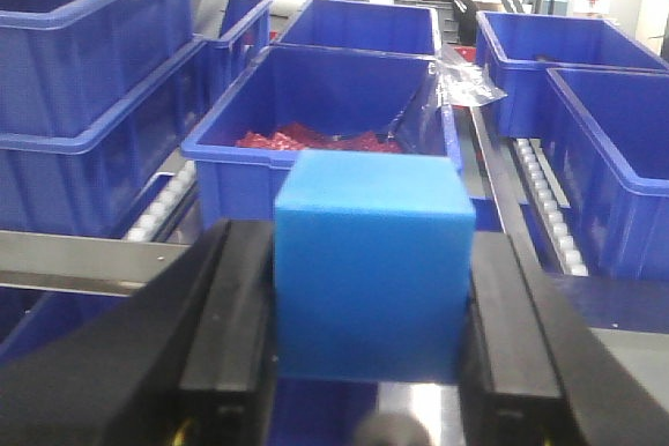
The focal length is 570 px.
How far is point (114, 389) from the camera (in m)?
0.064
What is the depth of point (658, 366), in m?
0.568
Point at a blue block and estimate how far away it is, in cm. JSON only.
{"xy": [376, 227], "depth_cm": 9.2}
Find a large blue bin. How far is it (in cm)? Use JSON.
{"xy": [640, 146], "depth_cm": 111.6}
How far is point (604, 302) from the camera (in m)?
0.675
